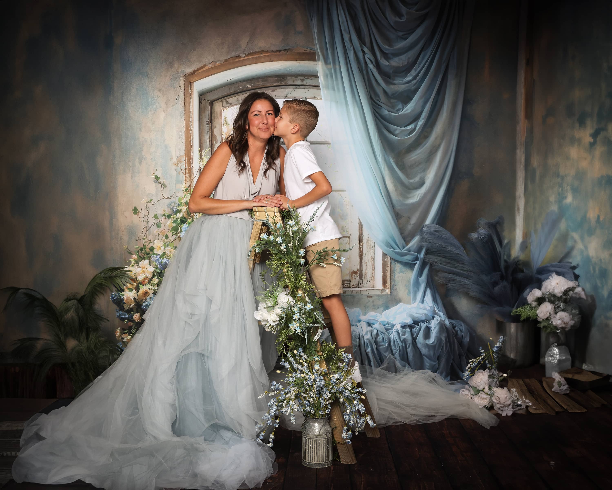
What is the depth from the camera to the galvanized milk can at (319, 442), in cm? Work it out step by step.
Edge pixels: (317, 417), (317, 467)
True size across the view ~ 22.4 cm
Size in pixels = 467 - 417 = 50 px
Focal length ~ 530 px
Depth = focal length * true size / size in pixels = 530 * 22.4 / 50 = 237.4 cm
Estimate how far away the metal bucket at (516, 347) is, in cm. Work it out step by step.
Edge pixels: (510, 322), (510, 368)
True size across the view ~ 33.3 cm
Size in pixels = 368 - 322 = 46 px
Depth = focal length * true size / size in pixels = 530 * 33.3 / 46 = 383.7 cm
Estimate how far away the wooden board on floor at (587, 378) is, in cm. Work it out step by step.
Edge pixels: (558, 372), (608, 383)
True size across the view ~ 31.8 cm
Size in pixels = sqrt((608 - 558)**2 + (383 - 372)**2) = 51 px
Depth = focal length * true size / size in pixels = 530 * 31.8 / 51 = 330.5 cm
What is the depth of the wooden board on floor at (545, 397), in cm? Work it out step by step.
Edge pixels: (524, 379), (555, 412)
True size across the view ~ 27.6 cm
Size in pixels = sqrt((555 - 524)**2 + (412 - 379)**2) = 45 px
Depth = focal length * true size / size in pixels = 530 * 27.6 / 45 = 325.1 cm
